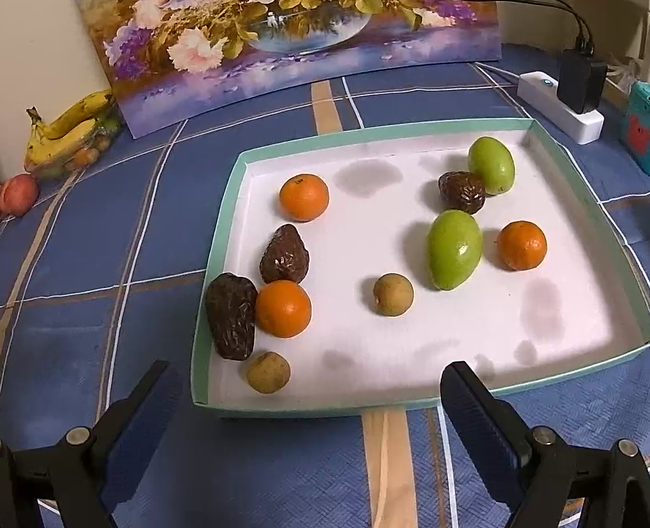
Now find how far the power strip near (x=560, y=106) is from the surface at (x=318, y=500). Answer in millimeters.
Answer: 419 mm
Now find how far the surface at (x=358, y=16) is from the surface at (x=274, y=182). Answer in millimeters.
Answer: 273 mm
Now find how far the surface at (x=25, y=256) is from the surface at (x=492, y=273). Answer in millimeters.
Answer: 560 mm
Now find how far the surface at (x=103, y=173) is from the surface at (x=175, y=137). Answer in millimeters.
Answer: 126 mm
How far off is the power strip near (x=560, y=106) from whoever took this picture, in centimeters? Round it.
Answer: 28 cm
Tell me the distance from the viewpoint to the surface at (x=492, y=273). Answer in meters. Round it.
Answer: 0.21 m
